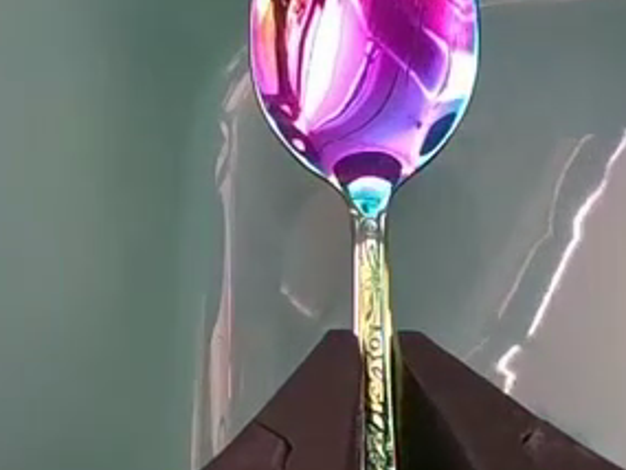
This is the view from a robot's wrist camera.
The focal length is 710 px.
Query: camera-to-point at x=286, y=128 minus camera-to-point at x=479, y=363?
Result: -4.4 centimetres
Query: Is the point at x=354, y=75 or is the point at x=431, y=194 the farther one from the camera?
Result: The point at x=431, y=194
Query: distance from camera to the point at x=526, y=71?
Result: 17.9 centimetres
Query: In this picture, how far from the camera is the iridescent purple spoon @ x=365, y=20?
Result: 10.9 centimetres
